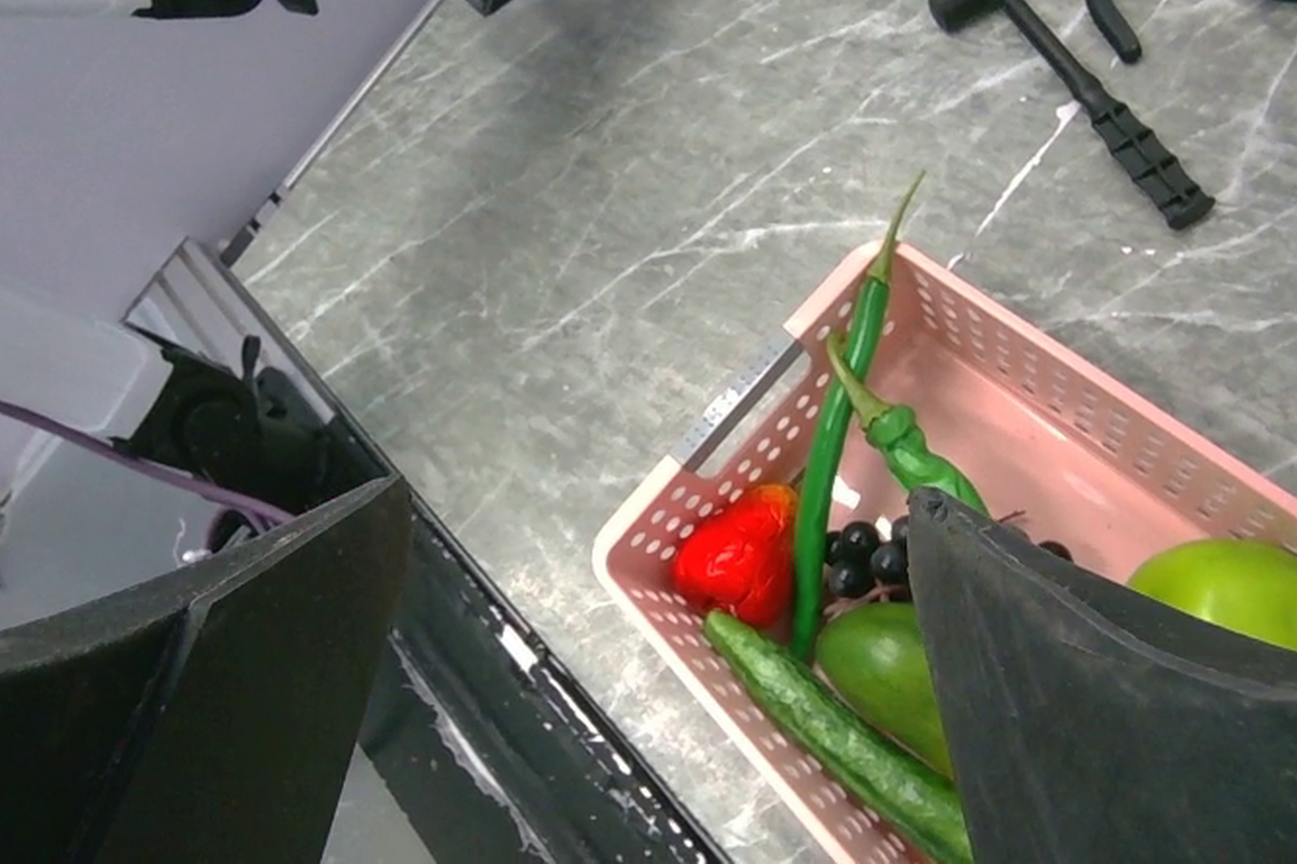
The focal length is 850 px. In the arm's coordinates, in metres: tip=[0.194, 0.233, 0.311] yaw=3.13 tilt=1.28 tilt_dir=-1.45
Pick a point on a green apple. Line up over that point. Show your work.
Green apple: pixel (1237, 583)
Going straight down, the gripper lands at: (893, 627)
Error right in the image ≈ 0.122 m
Error up in the image ≈ 0.010 m
Image right, in the arm's axes = (cos(yaw), sin(yaw)) = (cos(3.13), sin(3.13)) = (-1.000, 0.012)
Image up, in the arm's axes = (-sin(yaw), cos(yaw)) = (-0.012, -1.000)
Move = error right × image right + error up × image up = 0.122 × (-1.000, 0.012) + 0.010 × (-0.012, -1.000) = (-0.122, -0.009) m
Target = tip + move = (0.194, 0.233) + (-0.122, -0.009) = (0.072, 0.224) m
Length of the move = √((-0.122)² + (-0.009)²) = 0.122 m
Lined up to begin with (within 0.02 m)? 0.122 ≥ 0.02, so no
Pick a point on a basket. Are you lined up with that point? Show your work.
Basket: pixel (1125, 486)
Going straight down, the gripper lands at: (893, 627)
Error right in the image ≈ 0.098 m
Error up in the image ≈ 0.067 m
Image right, in the arm's axes = (cos(yaw), sin(yaw)) = (cos(3.13), sin(3.13)) = (-1.000, 0.012)
Image up, in the arm's axes = (-sin(yaw), cos(yaw)) = (-0.012, -1.000)
Move = error right × image right + error up × image up = 0.098 × (-1.000, 0.012) + 0.067 × (-0.012, -1.000) = (-0.099, -0.066) m
Target = tip + move = (0.194, 0.233) + (-0.099, -0.066) = (0.095, 0.167) m
Length of the move = √((-0.099)² + (-0.066)²) = 0.119 m
Lined up (within 0.02 m)? 0.119 ≥ 0.02, so no
